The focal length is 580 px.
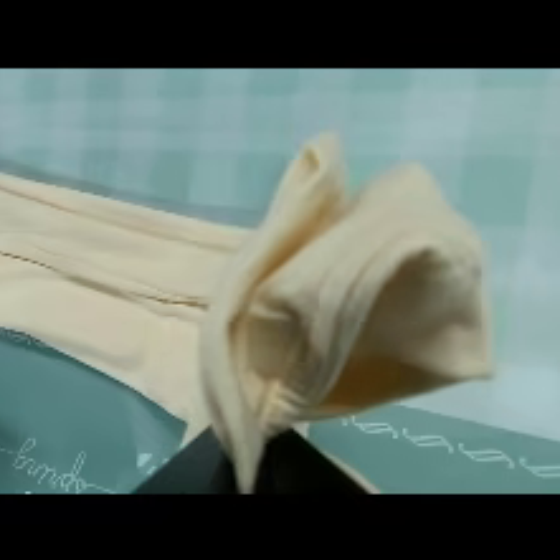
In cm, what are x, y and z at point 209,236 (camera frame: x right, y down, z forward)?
(-5.4, -3.3, 43.9)

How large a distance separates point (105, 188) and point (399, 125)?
0.245 m

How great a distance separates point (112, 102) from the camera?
1.551ft

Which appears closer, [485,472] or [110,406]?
[485,472]

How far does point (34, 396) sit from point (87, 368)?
0.066 meters

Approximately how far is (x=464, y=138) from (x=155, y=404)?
0.303 m

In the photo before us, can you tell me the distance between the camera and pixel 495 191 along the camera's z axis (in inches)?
13.66

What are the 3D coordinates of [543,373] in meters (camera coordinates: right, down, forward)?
(0.149, 0.054, 0.339)

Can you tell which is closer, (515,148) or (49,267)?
(515,148)

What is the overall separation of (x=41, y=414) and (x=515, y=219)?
1.383 ft

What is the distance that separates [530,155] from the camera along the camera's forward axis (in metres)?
0.338

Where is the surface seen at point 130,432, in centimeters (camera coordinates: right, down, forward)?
(-12.7, 12.9, 48.0)

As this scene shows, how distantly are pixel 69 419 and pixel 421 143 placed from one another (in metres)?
0.371

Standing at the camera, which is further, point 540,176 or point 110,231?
point 110,231

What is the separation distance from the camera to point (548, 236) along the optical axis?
13.22 inches

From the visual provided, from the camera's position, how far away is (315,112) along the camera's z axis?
0.394 metres

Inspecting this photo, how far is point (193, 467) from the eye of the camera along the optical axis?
0.461ft

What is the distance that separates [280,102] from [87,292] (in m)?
0.230

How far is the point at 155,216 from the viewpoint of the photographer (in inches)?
18.06

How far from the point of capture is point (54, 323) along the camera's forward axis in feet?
1.641

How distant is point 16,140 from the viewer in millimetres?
527
